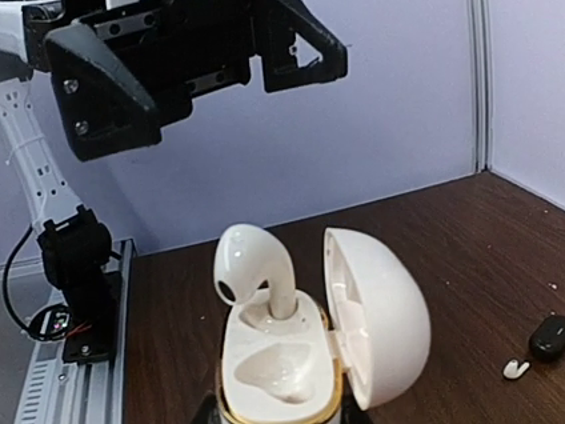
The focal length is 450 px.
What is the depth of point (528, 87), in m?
0.72
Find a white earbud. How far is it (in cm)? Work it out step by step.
Location: (253, 258)
Endpoints: (215, 257), (293, 281)
Size in the image = sqrt((293 - 215)**2 + (281 - 257)**2) = 82 px
Actual size ~ 1.7 cm
Depth = focal length * actual size / size in the image = 450 * 1.7 / 82 = 9.3 cm
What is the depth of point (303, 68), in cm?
23.2
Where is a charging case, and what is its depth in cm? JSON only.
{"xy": [283, 368], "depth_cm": 8.0}
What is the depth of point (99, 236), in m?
0.52
